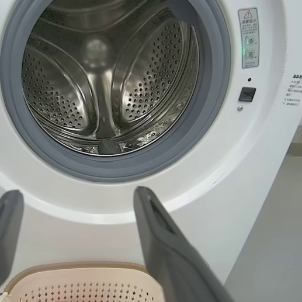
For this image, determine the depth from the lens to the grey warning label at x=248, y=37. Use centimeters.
Approximately 41.7 centimeters.

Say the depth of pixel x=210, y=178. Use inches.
Approximately 20.3 inches.

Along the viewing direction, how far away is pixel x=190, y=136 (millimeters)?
Approximately 473 millimeters.

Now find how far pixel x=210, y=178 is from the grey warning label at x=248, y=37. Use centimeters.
Approximately 22.3 centimeters.

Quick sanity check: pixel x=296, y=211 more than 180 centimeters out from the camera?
No.

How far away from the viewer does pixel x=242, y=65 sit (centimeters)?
Approximately 43.5 centimeters.

